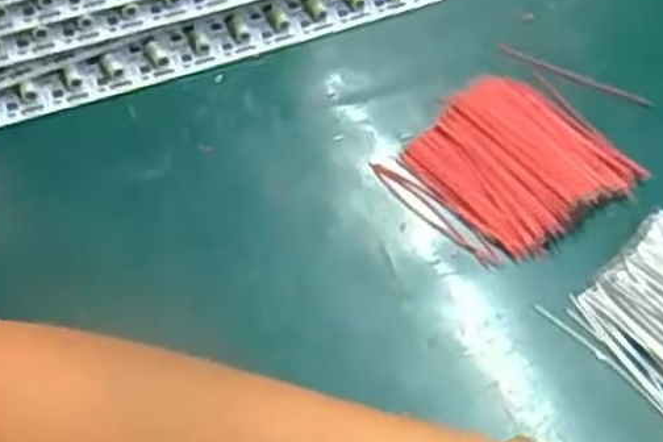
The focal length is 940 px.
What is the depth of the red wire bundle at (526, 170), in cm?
46.4
